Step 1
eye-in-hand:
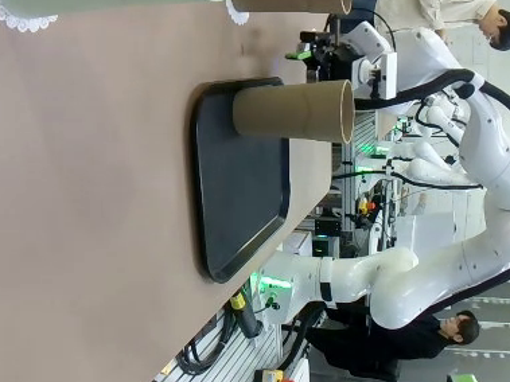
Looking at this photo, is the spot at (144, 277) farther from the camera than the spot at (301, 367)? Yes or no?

No

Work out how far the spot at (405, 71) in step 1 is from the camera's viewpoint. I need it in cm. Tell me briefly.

Approximately 78.8 centimeters.

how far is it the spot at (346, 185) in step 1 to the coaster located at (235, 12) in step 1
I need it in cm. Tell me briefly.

approx 208.9 centimeters

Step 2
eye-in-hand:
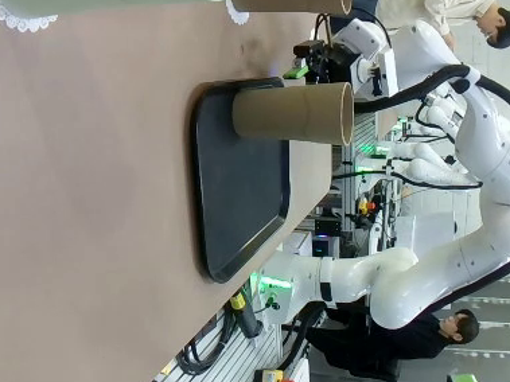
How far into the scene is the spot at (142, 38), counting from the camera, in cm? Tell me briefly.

Somewhere near 46.7 centimeters.

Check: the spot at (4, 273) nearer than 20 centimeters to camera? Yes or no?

No

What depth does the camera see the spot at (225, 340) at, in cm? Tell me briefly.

I'd say 102.3 centimeters.

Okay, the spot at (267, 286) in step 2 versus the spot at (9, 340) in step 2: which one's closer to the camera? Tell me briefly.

Going with the spot at (9, 340) in step 2.

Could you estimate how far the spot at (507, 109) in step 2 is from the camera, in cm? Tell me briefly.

Roughly 478.5 centimeters.

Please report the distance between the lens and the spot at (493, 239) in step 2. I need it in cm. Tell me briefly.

About 84.9 centimeters from the camera.

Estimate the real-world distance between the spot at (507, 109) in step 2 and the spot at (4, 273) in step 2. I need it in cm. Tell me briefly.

~544.0 centimeters

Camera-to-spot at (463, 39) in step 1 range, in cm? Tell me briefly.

485.0 centimeters from the camera.

